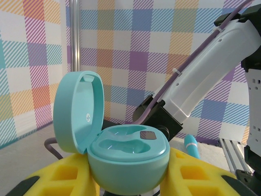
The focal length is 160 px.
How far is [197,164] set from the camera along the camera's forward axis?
0.07 metres

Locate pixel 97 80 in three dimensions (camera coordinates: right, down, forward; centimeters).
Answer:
(-1.9, -1.1, 10.0)

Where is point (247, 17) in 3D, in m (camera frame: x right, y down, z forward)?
(0.171, -0.115, 0.227)

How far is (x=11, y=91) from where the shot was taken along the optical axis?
0.56m

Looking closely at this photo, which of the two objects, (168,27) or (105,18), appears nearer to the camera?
(168,27)

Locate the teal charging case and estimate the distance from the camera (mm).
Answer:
(128, 157), 65 mm

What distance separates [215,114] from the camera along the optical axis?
68.0 cm

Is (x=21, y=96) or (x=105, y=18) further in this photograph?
(x=105, y=18)

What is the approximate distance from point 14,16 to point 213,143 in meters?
0.92

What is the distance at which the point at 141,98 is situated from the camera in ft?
2.56

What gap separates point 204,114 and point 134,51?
419mm

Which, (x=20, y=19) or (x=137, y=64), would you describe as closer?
(x=20, y=19)

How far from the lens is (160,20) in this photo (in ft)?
2.20

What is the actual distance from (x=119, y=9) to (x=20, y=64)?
0.47 meters

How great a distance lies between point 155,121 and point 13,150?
0.52m

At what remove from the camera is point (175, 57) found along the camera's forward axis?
0.69 m

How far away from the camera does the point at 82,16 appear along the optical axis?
784mm

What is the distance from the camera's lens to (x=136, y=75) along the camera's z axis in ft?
2.51
